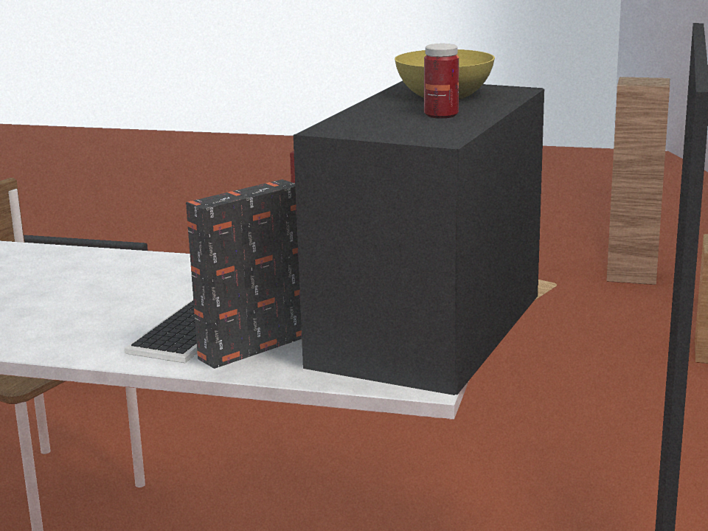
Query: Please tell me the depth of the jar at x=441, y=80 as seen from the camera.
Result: 2.03 m
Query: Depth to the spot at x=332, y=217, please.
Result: 2.00 m
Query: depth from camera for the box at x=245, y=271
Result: 2.12 m
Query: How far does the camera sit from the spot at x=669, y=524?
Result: 1.94 m
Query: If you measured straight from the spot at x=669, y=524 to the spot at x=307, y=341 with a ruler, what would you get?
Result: 0.69 m
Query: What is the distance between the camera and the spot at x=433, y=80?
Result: 2.04 m
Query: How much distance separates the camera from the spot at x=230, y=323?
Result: 2.13 m
